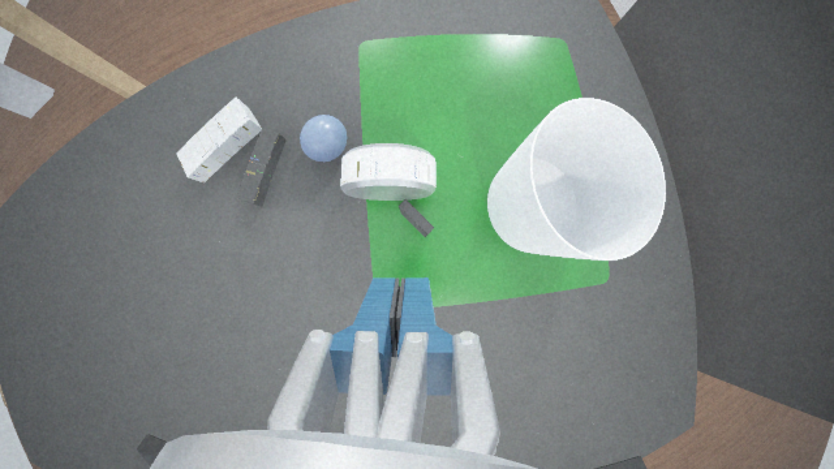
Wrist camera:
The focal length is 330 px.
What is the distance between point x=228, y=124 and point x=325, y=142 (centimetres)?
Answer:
12 cm
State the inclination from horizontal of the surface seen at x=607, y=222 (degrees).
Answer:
88°
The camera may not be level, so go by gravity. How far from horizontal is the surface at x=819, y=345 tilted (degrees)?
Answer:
90°
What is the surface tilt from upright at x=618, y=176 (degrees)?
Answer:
2°
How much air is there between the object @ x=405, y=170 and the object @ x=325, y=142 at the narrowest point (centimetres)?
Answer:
2 cm
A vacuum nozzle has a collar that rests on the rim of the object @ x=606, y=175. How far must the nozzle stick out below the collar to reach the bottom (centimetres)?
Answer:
14 cm
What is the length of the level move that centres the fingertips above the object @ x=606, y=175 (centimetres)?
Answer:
15 cm
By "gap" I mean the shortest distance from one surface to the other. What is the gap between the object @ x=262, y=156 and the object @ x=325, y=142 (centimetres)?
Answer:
3 cm
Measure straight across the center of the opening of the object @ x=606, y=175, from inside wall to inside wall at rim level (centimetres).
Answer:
11 cm
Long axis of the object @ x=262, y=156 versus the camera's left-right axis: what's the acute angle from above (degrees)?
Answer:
72°
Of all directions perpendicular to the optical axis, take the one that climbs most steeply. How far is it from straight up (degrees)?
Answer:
87°
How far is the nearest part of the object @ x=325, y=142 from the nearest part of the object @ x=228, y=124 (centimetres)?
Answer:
6 cm
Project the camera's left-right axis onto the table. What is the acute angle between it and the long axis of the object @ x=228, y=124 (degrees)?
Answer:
38°
